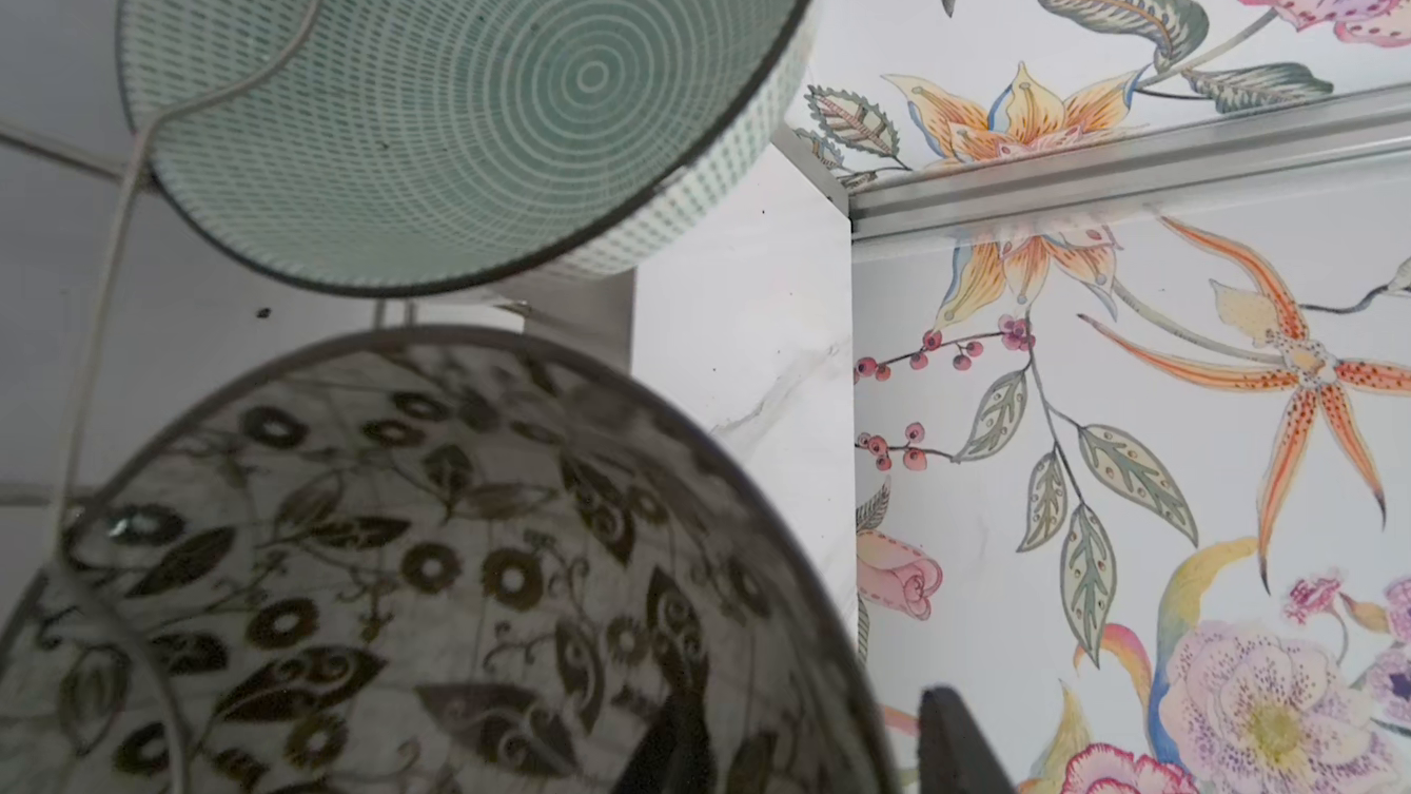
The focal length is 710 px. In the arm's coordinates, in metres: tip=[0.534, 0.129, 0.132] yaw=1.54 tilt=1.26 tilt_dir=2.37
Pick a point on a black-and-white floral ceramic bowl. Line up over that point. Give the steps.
Black-and-white floral ceramic bowl: at (372, 656)
Where the gripper would land: (476, 696)
Gap right in the picture ≈ -0.010 m
Gap up in the picture ≈ 0.007 m
Picture right, in the arm's axes = (cos(yaw), sin(yaw)) = (cos(1.54), sin(1.54)) = (0.031, 1.000)
Picture up, in the arm's axes = (-sin(yaw), cos(yaw)) = (-1.000, 0.031)
Move = gap right * picture right + gap up * picture up = -0.010 * (0.031, 1.000) + 0.007 * (-1.000, 0.031) = (-0.007, -0.010) m
New position = tip + move = (0.534, 0.129) + (-0.007, -0.010) = (0.527, 0.119) m
Distance to move = sqrt((-0.007)^2 + (-0.010)^2) = 0.012 m
Lined up before the move (within 0.02 m)? 0.012 < 0.02, so yes
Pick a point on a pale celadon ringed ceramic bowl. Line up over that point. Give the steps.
Pale celadon ringed ceramic bowl: at (479, 11)
Where the gripper would land: (476, 696)
Gap right in the picture ≈ -0.019 m
Gap up in the picture ≈ 0.116 m
Picture right, in the arm's axes = (cos(yaw), sin(yaw)) = (cos(1.54), sin(1.54)) = (0.031, 1.000)
Picture up, in the arm's axes = (-sin(yaw), cos(yaw)) = (-1.000, 0.031)
Move = gap right * picture right + gap up * picture up = -0.019 * (0.031, 1.000) + 0.116 * (-1.000, 0.031) = (-0.117, -0.015) m
New position = tip + move = (0.534, 0.129) + (-0.117, -0.015) = (0.417, 0.114) m
Distance to move = sqrt((-0.117)^2 + (-0.015)^2) = 0.118 m
Lined up before the move (within 0.02 m)? 0.118 >= 0.02, so no
